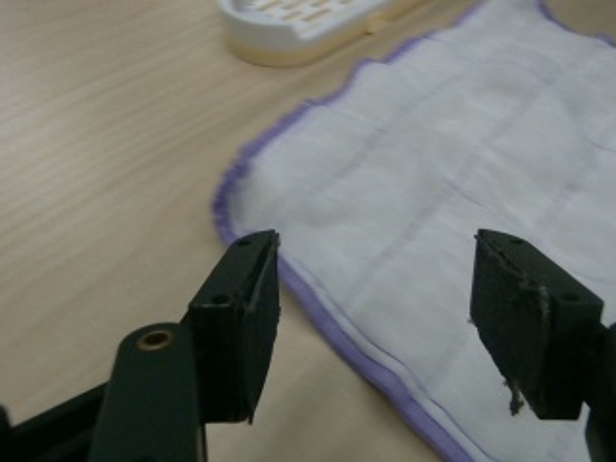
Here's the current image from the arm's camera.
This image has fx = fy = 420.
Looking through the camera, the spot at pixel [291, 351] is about 5.8 in away.
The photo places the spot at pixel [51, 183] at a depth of 7.6 in.
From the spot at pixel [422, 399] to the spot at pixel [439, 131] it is 5.3 in.
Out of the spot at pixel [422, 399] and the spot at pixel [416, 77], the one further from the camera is the spot at pixel [416, 77].
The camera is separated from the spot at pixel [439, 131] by 8.3 in.
